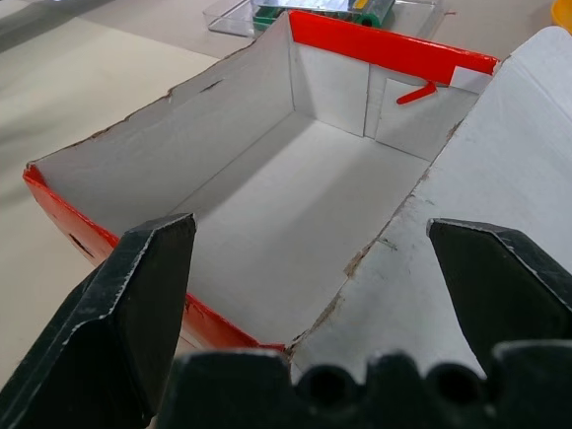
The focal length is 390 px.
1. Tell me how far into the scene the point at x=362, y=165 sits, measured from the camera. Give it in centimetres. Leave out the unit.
27.3
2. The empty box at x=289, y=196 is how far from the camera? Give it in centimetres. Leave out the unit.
25.9
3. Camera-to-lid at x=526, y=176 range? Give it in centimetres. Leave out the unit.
16.1
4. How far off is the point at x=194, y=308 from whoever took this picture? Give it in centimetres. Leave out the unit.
11.2
